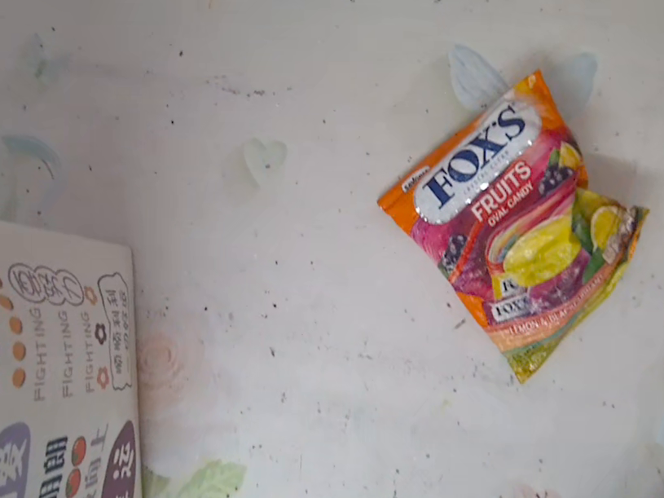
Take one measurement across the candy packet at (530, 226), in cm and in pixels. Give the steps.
Real span ~ 13.9 cm
Edges: (455, 133), (596, 308)
Apparent span = sqrt((596 - 455)**2 + (308 - 133)**2) = 225 px
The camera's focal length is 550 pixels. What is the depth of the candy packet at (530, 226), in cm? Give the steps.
Depth = focal length * real span / apparent span = 550 * 13.9 / 225 = 34.0 cm
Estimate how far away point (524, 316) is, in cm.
34.8
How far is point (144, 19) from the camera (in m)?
0.42
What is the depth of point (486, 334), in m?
0.38
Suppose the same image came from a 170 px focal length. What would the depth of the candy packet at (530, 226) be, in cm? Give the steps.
Depth = focal length * real span / apparent span = 170 * 13.9 / 225 = 10.5 cm
